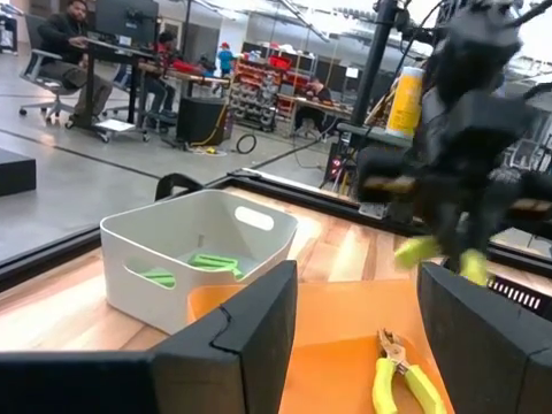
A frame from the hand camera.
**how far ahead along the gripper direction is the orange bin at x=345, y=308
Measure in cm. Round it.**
23 cm.

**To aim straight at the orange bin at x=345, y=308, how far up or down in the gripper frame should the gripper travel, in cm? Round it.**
17 cm down.

